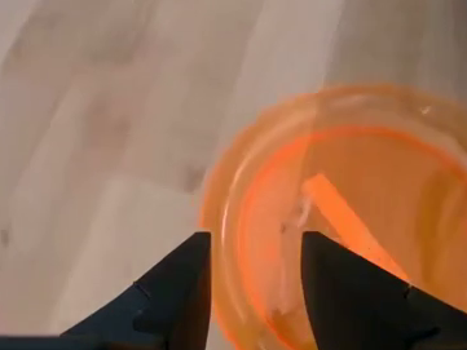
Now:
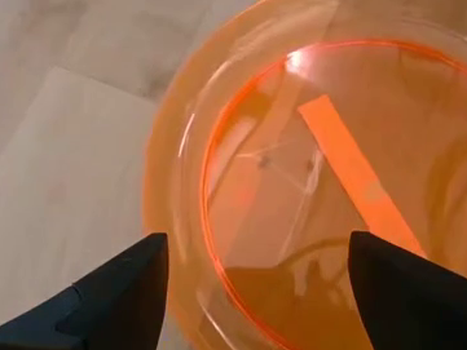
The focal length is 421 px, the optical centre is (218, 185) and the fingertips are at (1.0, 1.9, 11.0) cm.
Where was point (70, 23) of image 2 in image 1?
[120, 138]
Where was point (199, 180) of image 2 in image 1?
[238, 248]
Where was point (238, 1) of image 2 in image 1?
[245, 109]
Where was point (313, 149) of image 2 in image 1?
[318, 215]
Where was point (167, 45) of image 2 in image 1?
[197, 148]
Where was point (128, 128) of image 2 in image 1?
[177, 215]
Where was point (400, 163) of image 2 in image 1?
[385, 219]
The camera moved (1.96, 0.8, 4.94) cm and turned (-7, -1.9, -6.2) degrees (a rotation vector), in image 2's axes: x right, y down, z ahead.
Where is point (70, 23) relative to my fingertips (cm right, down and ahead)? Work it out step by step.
In image 1: (120, 138)
Lens distortion: small
With the camera's turn undone = (120, 138) rotated by (7, 1.9, 6.2) degrees = (141, 76)
Parallax in x = 141 - 70 = 71 px
Pixels from centre = 141 - 218 = -77 px
Depth = (focal length · move right - pixels from centre · move ahead) / parallax = (421 · 1.96 - (-77) · 4.94) / 71 = (825.16 - (-380.38)) / 71 = 1205.54 / 71 = 17.0 cm
Right of the camera = (x - centre x) · depth / focal length = (70 - 218) · 17.0 / 421 = -6.0 cm
Down from the camera = (y - centre y) · depth / focal length = (23 - 185) · 17.0 / 421 = -6.5 cm
Offset = (right, down, depth) - fingertips = (-6.0, -6.5, 17.0) - (1.0, 1.9, 11.0) = (-7.0, -8.4, 6.0) cm
Between the fingers? no
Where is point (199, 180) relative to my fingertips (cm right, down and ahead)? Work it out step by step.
In image 1: (238, 248)
Lens distortion: small
With the camera's turn undone = (238, 248) rotated by (7, 1.9, 6.2) degrees = (248, 199)
Parallax in x = 248 - 199 = 49 px
Pixels from centre = 248 - 218 = 30 px
Depth = (focal length · move right - pixels from centre · move ahead) / parallax = (421 · 1.96 - 30 · 4.94) / 49 = (825.16 - 148.2) / 49 = 676.96 / 49 = 13.8 cm
Right of the camera = (x - centre x) · depth / focal length = (199 - 218) · 13.8 / 421 = -0.6 cm
Down from the camera = (y - centre y) · depth / focal length = (180 - 185) · 13.8 / 421 = -0.2 cm
Offset = (right, down, depth) - fingertips = (-0.6, -0.2, 13.8) - (1.0, 1.9, 11.0) = (-1.6, -2.1, 2.8) cm
Between the fingers? no
